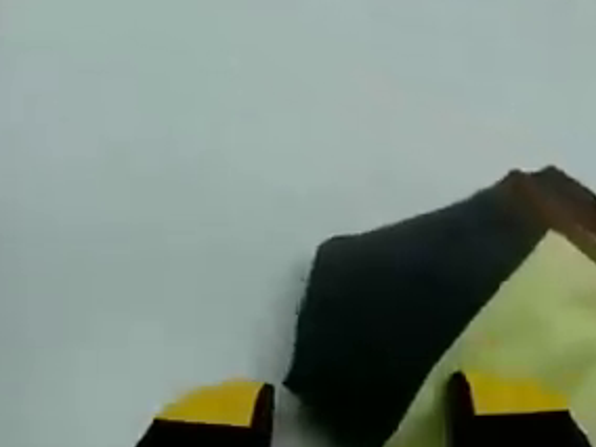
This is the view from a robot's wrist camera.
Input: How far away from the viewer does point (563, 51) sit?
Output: In this image, the depth of point (563, 51) is roughly 413 millimeters.
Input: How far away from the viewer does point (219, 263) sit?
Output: In this image, the depth of point (219, 263) is roughly 170 millimeters.
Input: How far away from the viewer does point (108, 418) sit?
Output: In this image, the depth of point (108, 418) is roughly 125 millimeters.
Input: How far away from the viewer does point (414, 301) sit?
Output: In this image, the depth of point (414, 301) is roughly 131 millimeters.
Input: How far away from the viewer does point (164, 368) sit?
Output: In this image, the depth of point (164, 368) is roughly 141 millimeters.
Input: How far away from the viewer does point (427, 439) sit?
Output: In this image, the depth of point (427, 439) is roughly 104 millimeters.
